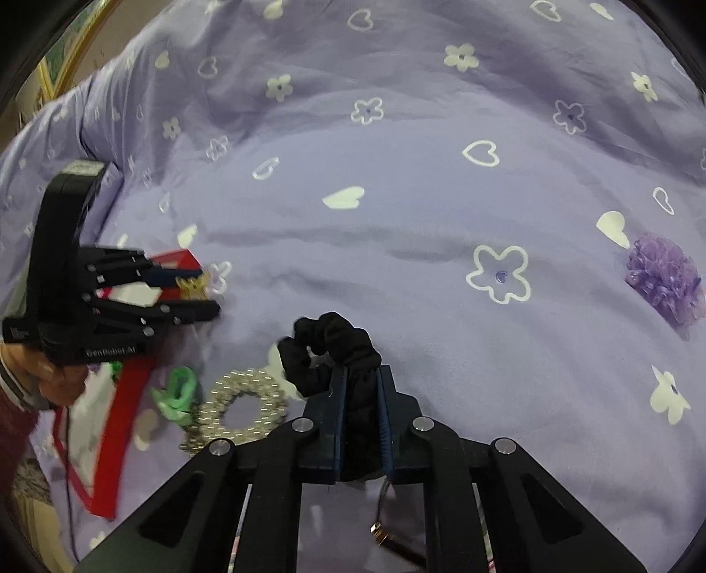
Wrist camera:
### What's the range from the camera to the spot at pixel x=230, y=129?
around 32.5 cm

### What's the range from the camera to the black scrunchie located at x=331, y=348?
around 12.5 cm

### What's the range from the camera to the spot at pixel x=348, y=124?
around 27.7 cm

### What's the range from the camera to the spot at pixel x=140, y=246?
around 33.9 cm

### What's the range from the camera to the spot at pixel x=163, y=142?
around 34.8 cm

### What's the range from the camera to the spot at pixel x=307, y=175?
around 25.7 cm

